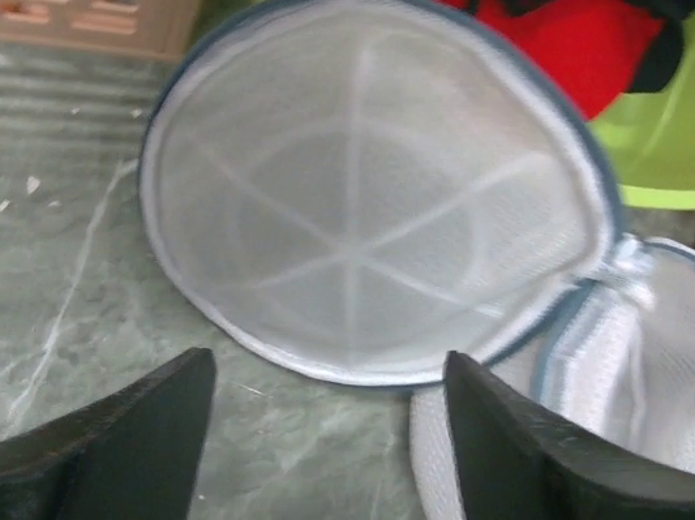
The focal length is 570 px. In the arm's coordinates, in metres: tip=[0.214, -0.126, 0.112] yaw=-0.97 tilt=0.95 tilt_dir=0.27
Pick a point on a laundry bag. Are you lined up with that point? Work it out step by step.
Laundry bag: pixel (381, 201)
Spot straight below the gripper: (238, 334)
Error right in the picture ≈ 0.028 m
Error up in the picture ≈ 0.048 m
Picture right, in the arm's axes = (cos(yaw), sin(yaw)) = (cos(-0.97), sin(-0.97)) = (0.565, -0.825)
Picture up, in the arm's axes = (-sin(yaw), cos(yaw)) = (0.825, 0.565)
Move = error right × picture right + error up × picture up = 0.028 × (0.565, -0.825) + 0.048 × (0.825, 0.565) = (0.055, 0.004) m
Goal = tip + move = (0.214, -0.126) + (0.055, 0.004) = (0.269, -0.122) m
Distance to move = √(0.055² + 0.004²) = 0.055 m
Lined up (within 0.02 m)? 0.055 ≥ 0.02, so no
